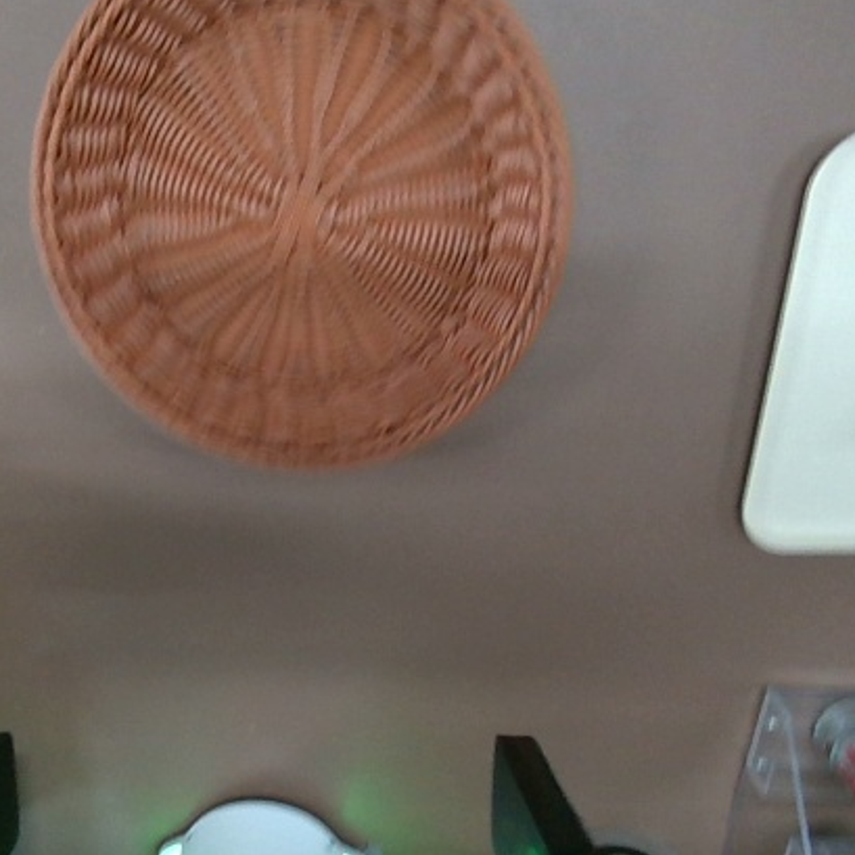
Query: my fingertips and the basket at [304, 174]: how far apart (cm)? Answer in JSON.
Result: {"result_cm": 38.8}
